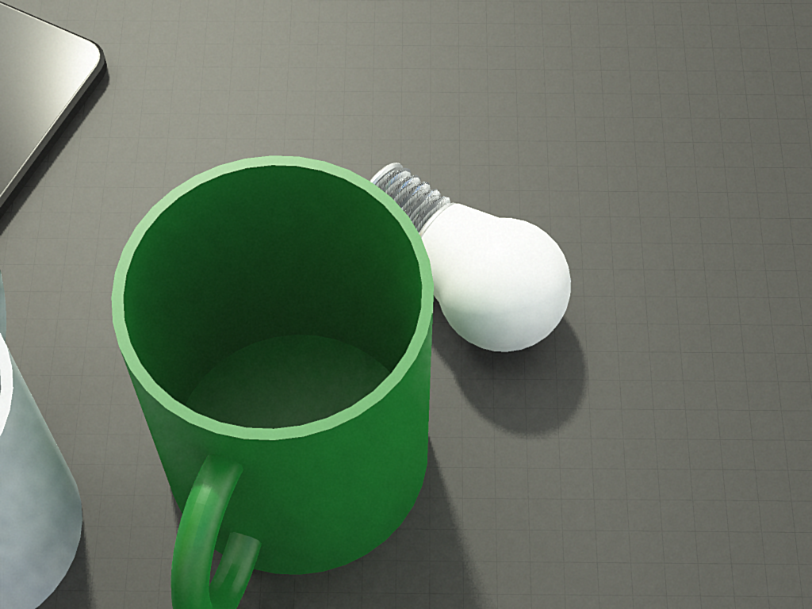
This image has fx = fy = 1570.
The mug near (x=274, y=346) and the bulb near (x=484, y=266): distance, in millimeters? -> About 77mm
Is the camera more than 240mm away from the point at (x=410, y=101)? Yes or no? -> Yes
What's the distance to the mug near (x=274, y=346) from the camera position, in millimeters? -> About 512mm
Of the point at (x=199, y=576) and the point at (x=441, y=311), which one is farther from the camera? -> The point at (x=441, y=311)
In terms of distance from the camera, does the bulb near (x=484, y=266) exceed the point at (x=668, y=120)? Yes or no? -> No
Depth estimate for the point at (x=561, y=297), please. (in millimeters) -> About 491mm
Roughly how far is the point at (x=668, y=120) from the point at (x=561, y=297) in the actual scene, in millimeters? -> About 103mm
